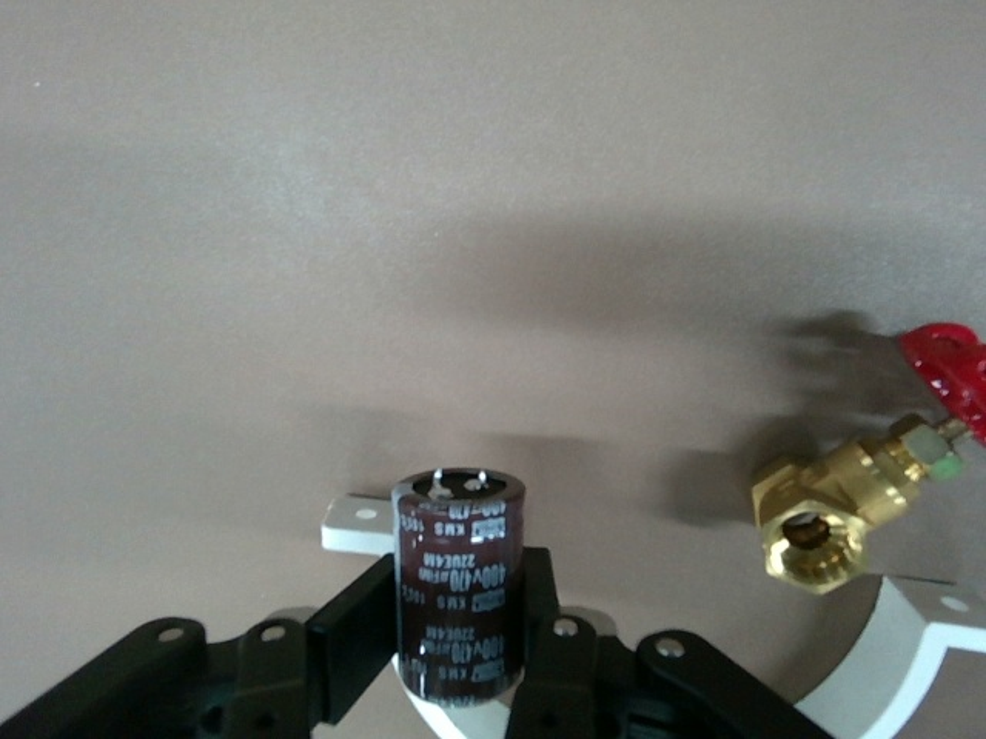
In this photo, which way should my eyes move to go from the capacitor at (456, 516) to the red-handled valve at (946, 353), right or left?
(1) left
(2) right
(2) right
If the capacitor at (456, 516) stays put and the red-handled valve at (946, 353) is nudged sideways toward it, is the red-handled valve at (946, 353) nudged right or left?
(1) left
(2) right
(1) left
